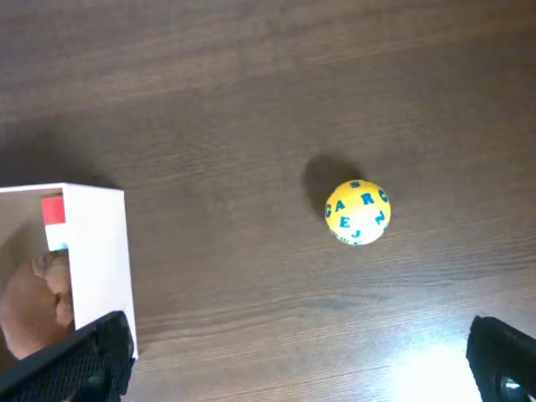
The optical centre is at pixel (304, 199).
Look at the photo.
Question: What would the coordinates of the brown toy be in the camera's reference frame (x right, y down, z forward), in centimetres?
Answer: [-24.6, 10.9, 32.8]

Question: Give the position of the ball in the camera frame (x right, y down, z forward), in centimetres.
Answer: [5.1, 0.3, 34.5]

